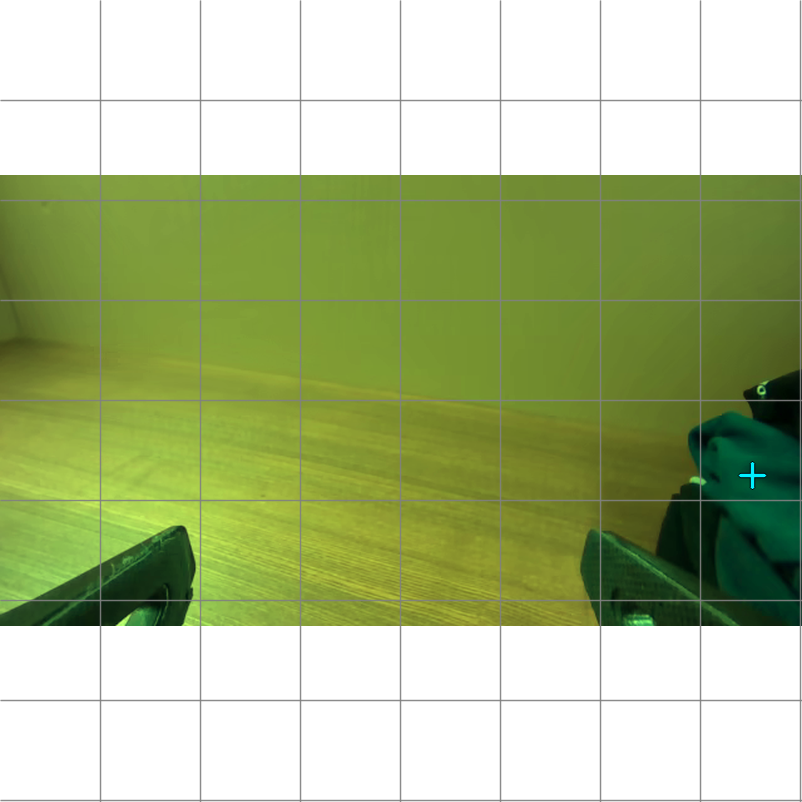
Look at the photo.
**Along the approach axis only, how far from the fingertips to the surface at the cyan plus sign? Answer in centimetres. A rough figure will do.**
17 centimeters

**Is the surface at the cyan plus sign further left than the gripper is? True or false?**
false

